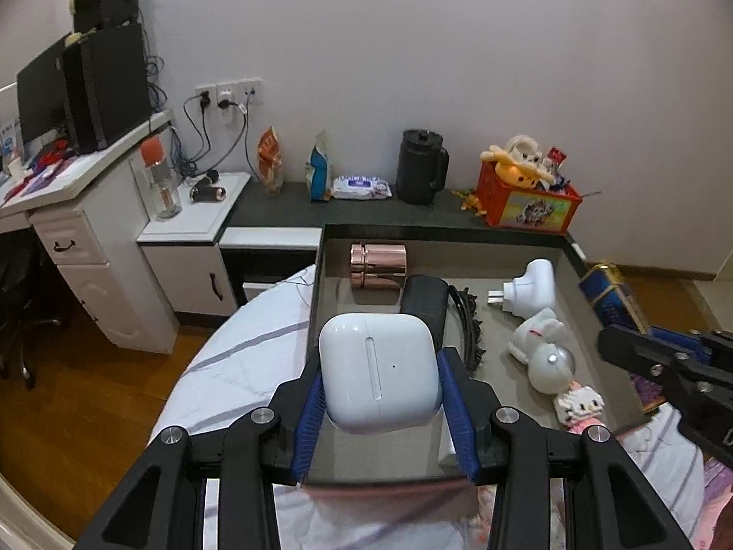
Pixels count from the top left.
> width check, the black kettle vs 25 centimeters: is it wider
no
